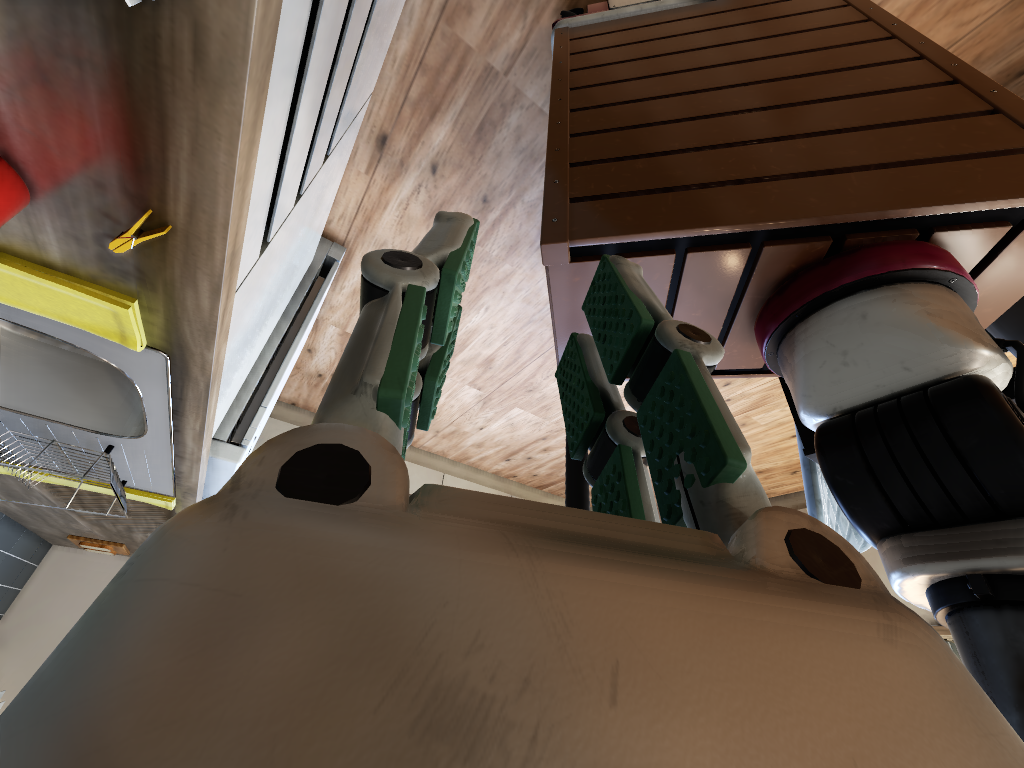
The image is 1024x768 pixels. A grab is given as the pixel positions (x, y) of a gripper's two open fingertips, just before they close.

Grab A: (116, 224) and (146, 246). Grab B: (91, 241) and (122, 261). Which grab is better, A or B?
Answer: A

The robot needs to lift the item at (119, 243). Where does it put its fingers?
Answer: [[115, 215], [158, 247]]

